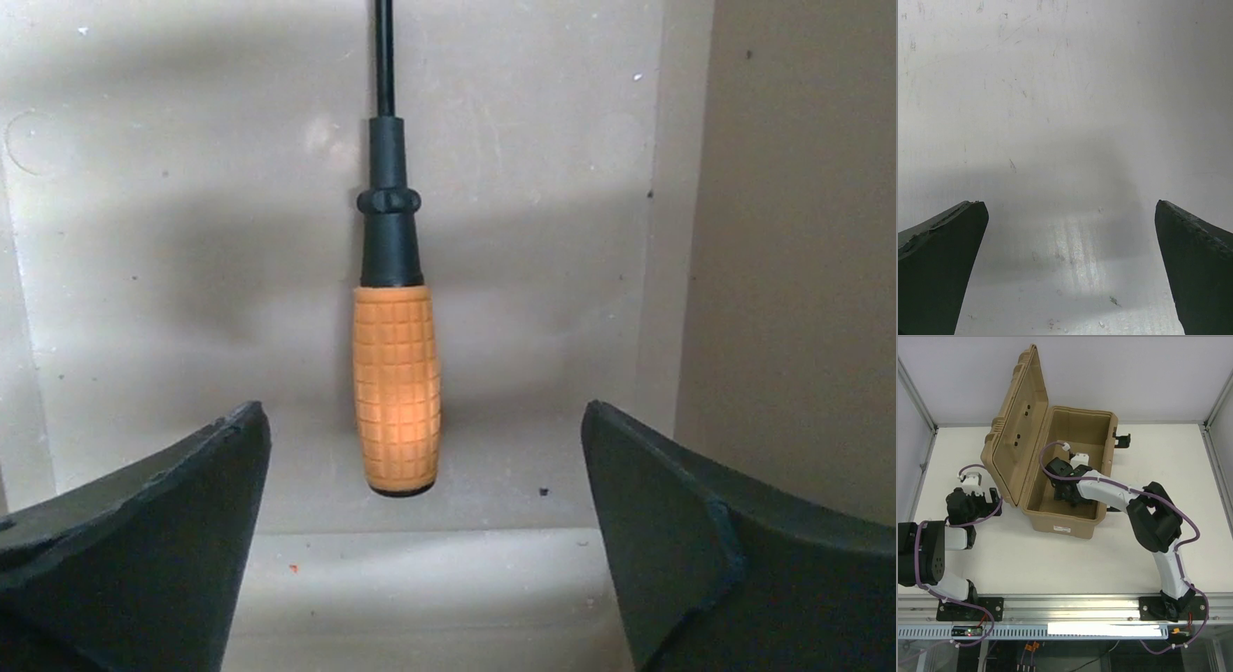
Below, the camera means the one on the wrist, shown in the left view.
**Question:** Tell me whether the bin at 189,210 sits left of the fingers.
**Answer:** Yes

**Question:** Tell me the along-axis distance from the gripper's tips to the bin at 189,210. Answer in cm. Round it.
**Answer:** 5cm

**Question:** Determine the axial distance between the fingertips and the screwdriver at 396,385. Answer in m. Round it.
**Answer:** 0.01m

